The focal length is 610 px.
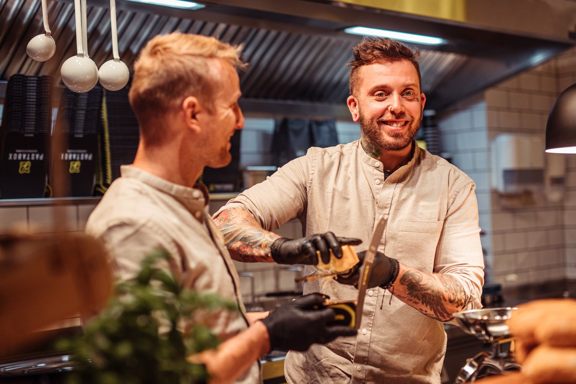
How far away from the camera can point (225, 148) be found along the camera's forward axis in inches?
48.6

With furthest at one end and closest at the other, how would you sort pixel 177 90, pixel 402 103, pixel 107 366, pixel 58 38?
pixel 58 38 → pixel 402 103 → pixel 177 90 → pixel 107 366

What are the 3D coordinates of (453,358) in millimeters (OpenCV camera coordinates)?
(844, 851, 3128)

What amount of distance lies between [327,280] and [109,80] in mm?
979

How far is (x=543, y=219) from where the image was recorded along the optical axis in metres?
4.41

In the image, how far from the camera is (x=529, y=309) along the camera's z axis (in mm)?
1090

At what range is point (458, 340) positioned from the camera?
319 centimetres

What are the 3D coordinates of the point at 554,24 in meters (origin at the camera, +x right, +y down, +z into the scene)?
(1.41, -0.88, 3.20)

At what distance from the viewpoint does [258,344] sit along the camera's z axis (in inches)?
43.0

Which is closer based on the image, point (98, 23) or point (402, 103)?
point (402, 103)

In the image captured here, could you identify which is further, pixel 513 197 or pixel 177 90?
pixel 513 197

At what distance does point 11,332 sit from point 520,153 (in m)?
3.83

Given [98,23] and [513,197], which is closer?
[98,23]

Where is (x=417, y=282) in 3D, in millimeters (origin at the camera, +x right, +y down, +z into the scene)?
(340, 239, 1605)

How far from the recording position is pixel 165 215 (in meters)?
1.10

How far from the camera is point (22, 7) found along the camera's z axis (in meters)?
2.45

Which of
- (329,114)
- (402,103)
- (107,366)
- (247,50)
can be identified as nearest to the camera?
(107,366)

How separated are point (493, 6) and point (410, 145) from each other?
4.44 ft

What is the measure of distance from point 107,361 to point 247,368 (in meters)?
0.37

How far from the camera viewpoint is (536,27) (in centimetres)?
312

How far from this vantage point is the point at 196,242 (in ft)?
3.74

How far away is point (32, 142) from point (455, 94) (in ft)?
8.81

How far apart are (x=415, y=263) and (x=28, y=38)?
1852 mm
